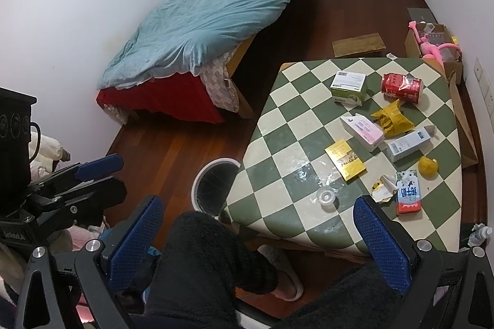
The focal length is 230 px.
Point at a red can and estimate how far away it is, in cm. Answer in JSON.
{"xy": [406, 88], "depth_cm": 46.9}
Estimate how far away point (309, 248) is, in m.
0.487
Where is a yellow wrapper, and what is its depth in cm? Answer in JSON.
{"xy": [343, 156], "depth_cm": 49.9}
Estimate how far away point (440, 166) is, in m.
0.380
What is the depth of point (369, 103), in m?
0.560
